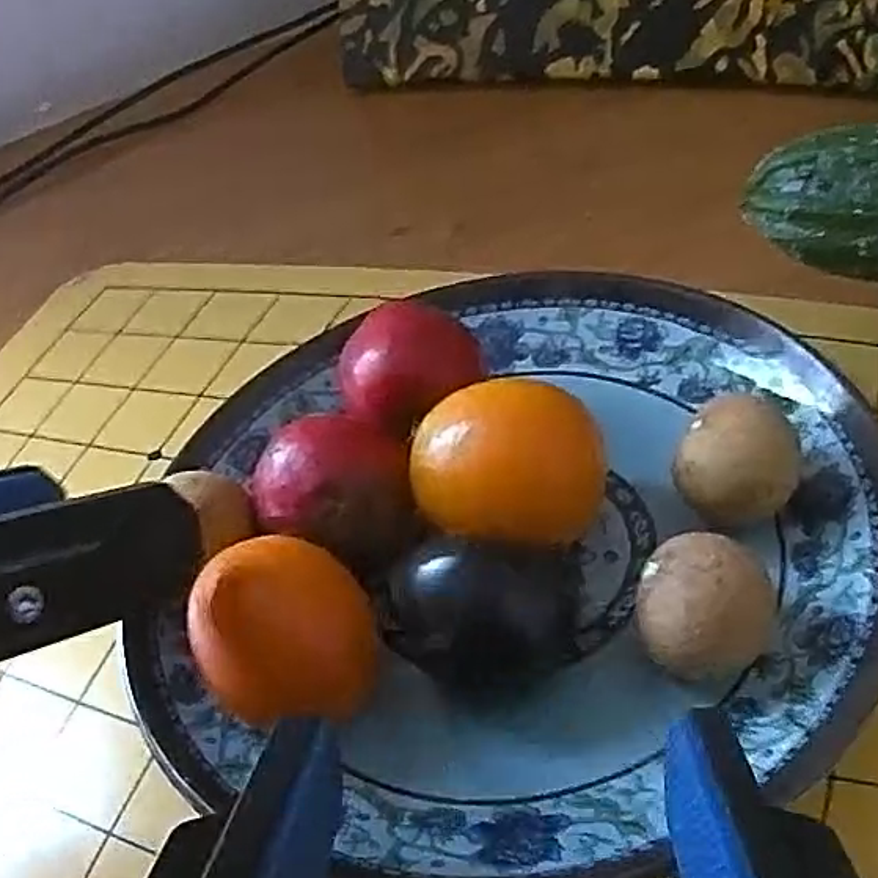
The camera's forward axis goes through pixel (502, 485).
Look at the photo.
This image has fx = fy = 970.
Using a camera-centered coordinate system with x right, y down, z forward, where is the dark plum, in centimeters?
(-0.4, 2.1, 15.0)
